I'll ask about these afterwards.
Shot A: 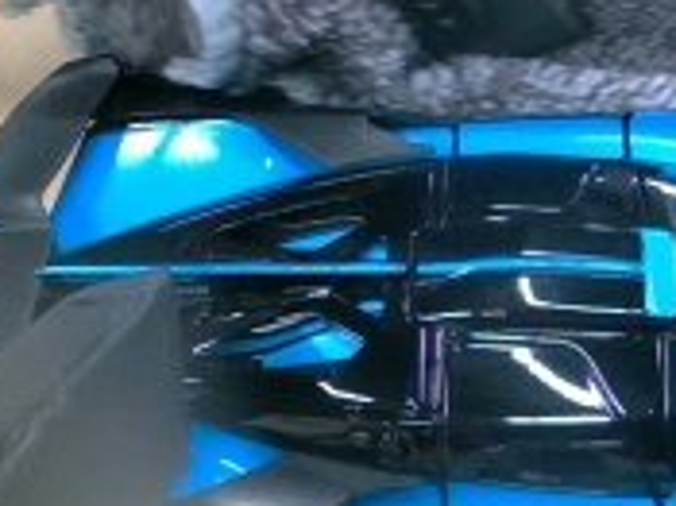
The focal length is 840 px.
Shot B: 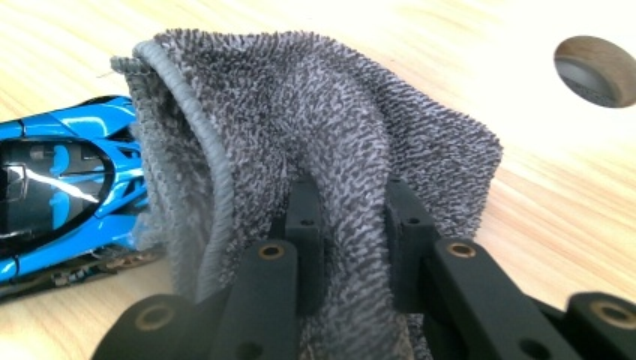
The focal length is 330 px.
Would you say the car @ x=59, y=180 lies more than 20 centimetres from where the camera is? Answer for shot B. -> nope
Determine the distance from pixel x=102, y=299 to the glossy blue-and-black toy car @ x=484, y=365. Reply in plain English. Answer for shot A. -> The distance of pixel x=102, y=299 from the glossy blue-and-black toy car @ x=484, y=365 is about 4.1 centimetres.
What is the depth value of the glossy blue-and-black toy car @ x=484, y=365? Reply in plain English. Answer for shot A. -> The distance from the camera to the glossy blue-and-black toy car @ x=484, y=365 is 9.4 centimetres.
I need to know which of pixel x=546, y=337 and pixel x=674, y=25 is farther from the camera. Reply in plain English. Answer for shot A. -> Of pixel x=546, y=337 and pixel x=674, y=25, the one farther from the camera is pixel x=674, y=25.
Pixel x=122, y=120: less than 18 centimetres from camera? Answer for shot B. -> yep
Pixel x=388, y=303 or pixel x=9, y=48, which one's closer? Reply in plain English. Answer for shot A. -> The nearer to the camera, of pixel x=9, y=48 and pixel x=388, y=303, is pixel x=388, y=303.
